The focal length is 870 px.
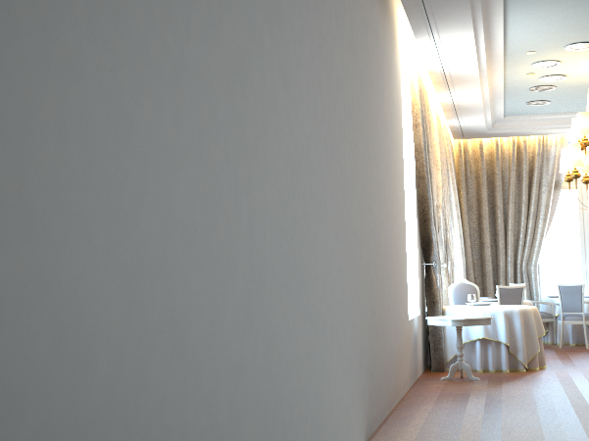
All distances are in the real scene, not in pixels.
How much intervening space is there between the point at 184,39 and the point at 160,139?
1.55ft

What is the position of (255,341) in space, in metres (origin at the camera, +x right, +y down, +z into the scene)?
(-0.18, 0.55, 4.00)

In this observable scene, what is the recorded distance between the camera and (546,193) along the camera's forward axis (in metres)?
17.4

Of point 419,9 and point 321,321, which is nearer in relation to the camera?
point 321,321

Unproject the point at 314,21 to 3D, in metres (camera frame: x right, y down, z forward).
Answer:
(0.13, -1.28, 5.51)

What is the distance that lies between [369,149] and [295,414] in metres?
3.51

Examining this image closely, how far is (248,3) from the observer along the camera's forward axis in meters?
4.04

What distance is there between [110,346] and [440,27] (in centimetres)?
791

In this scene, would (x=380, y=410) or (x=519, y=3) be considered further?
(x=519, y=3)

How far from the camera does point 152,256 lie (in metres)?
2.85

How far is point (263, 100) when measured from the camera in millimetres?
4245

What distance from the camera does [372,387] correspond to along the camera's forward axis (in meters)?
7.40

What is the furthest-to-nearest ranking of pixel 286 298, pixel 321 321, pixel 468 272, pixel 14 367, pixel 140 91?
pixel 468 272 > pixel 321 321 > pixel 286 298 > pixel 140 91 > pixel 14 367

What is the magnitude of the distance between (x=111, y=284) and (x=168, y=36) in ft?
3.17

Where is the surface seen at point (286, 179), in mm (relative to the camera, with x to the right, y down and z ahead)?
(-42, -220, 4671)

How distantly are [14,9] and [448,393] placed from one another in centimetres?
831

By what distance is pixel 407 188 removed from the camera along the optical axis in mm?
11761

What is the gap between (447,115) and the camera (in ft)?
49.6

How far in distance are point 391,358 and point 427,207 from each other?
367 centimetres

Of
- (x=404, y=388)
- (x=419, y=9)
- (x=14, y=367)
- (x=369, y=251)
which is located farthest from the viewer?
(x=404, y=388)

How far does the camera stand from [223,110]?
3.63 m

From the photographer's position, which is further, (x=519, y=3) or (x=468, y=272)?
(x=468, y=272)

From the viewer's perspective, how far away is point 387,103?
29.8ft
